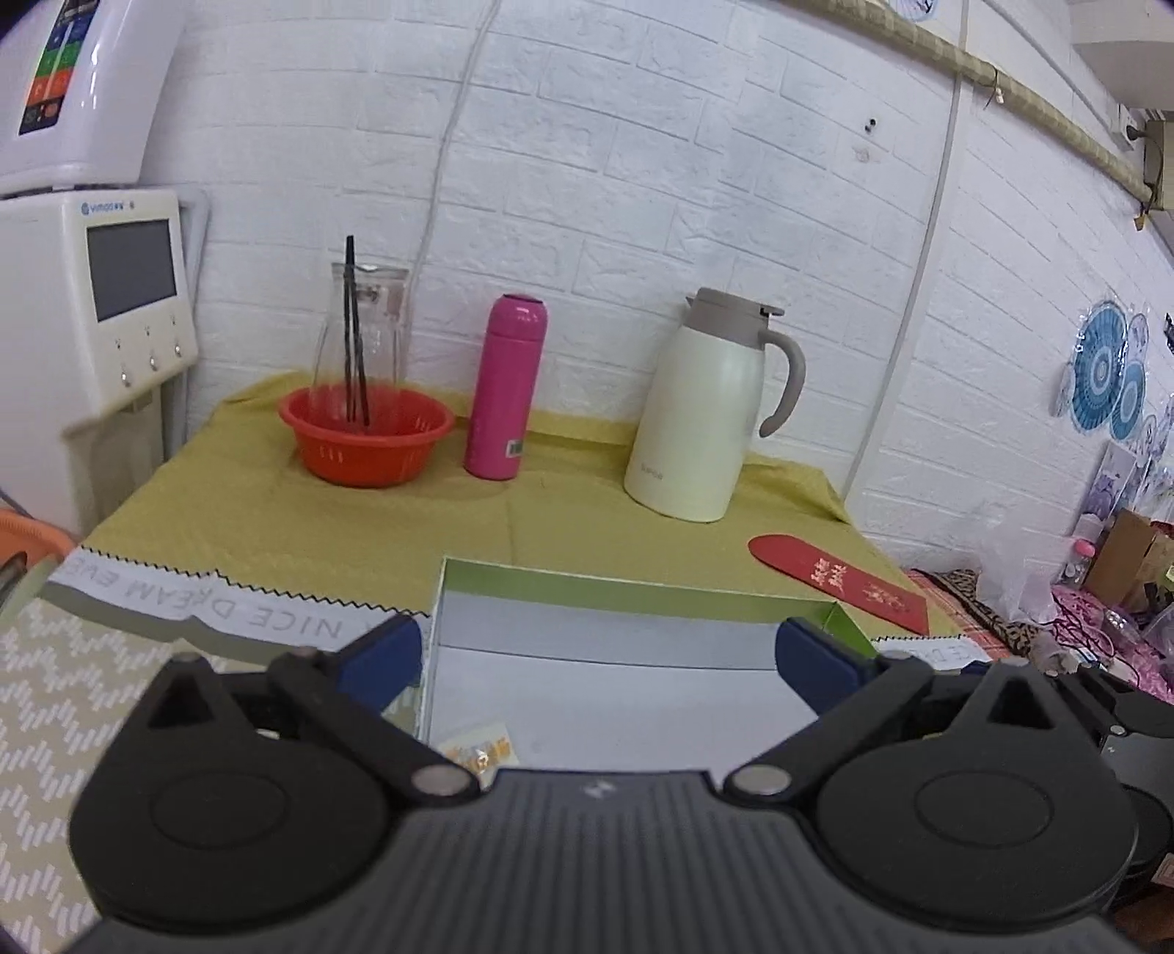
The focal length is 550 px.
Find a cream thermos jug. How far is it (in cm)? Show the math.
Position in the image: (703, 402)
Edge pixels: (682, 518), (755, 301)
Span in the image = √((755 − 682)² + (518 − 301)²) = 229 px
Physical span ≈ 25.9 cm
Depth = focal length × physical span ÷ span in the image = 550 × 25.9 ÷ 229 = 62.2 cm
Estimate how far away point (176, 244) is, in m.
0.444
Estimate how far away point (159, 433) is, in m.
0.540
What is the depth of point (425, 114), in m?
0.491
